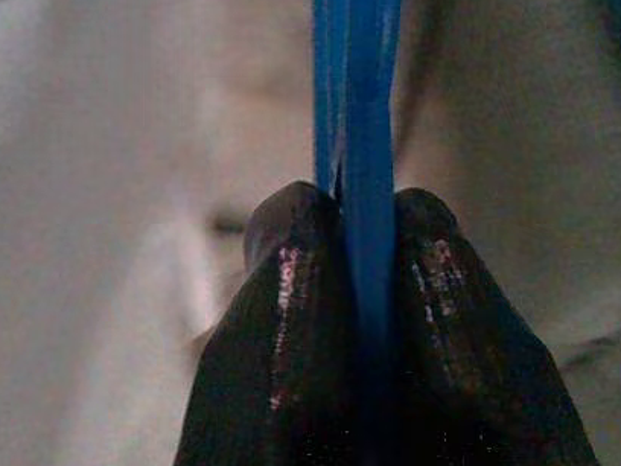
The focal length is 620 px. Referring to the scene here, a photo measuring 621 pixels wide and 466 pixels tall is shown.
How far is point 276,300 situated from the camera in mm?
65

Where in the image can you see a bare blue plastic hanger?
(350,61)

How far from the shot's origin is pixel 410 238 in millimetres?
71

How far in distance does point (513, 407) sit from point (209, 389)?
0.097 feet

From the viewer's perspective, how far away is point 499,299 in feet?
0.227

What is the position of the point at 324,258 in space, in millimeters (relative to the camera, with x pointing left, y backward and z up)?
(-2, -69, -3)

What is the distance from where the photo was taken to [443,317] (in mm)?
64

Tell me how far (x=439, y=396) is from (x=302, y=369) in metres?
0.013

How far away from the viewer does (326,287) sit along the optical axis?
0.217 ft

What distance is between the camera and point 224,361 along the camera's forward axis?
6.2 centimetres

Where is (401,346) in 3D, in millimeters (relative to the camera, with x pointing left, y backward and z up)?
(-10, -67, -12)

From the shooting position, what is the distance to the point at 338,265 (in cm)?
7.0

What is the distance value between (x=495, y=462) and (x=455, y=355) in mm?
10

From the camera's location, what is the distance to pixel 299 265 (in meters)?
0.067
